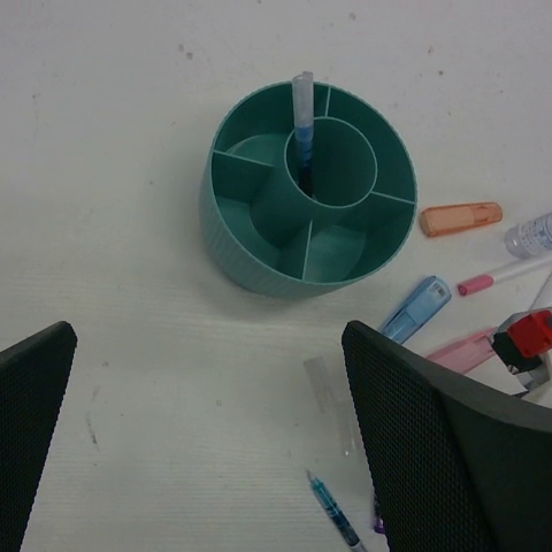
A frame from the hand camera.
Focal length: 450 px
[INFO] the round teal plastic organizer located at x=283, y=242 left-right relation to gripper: right
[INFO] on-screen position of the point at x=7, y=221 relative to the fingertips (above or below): above
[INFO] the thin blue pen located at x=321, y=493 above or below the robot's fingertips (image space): below
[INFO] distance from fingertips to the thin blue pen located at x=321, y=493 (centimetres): 26.0
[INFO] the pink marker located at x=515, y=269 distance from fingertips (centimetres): 39.1
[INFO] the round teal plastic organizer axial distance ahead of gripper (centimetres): 16.9
